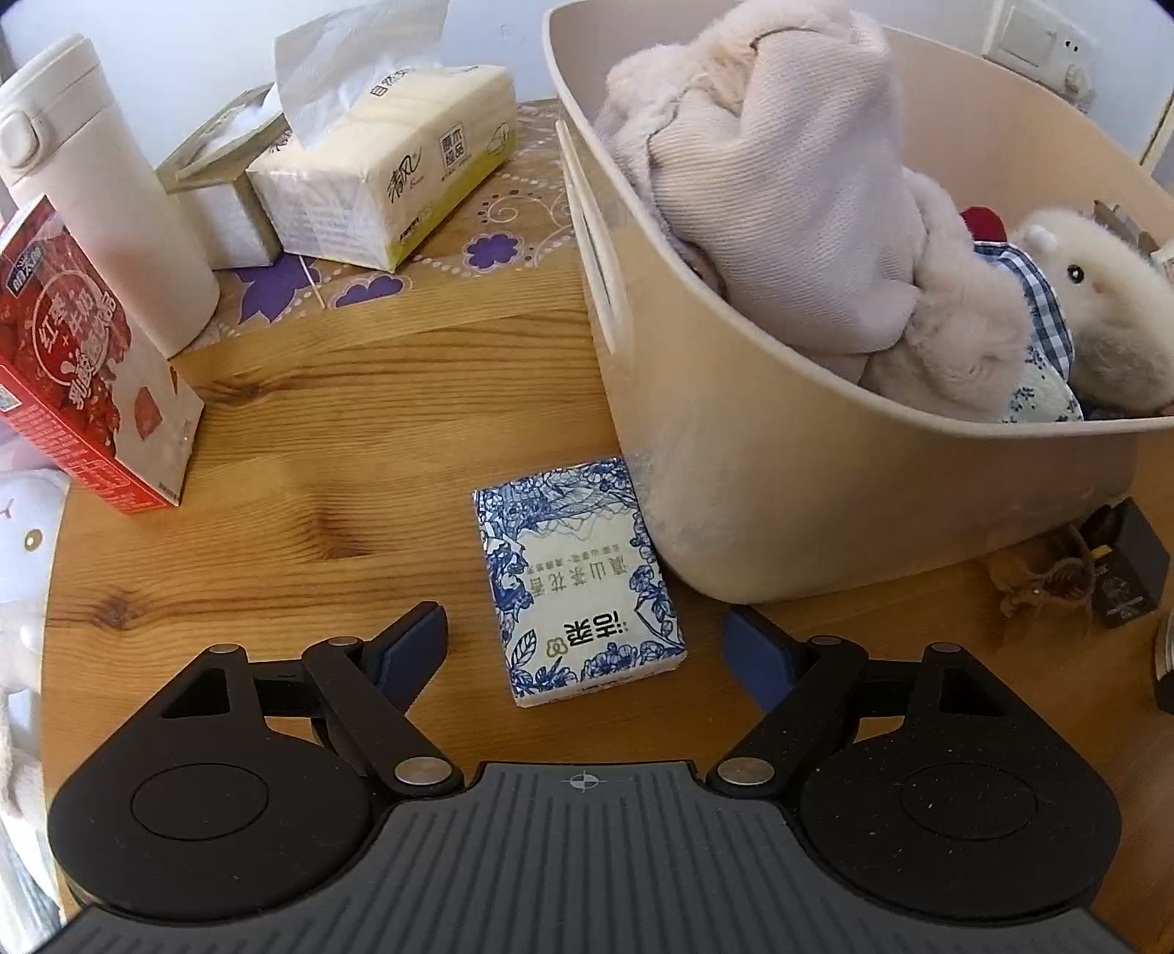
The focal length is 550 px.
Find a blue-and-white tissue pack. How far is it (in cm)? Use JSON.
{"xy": [580, 594], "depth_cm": 14.3}
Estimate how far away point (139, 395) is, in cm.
14.4
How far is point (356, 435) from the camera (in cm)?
18.9
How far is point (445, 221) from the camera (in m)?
0.24
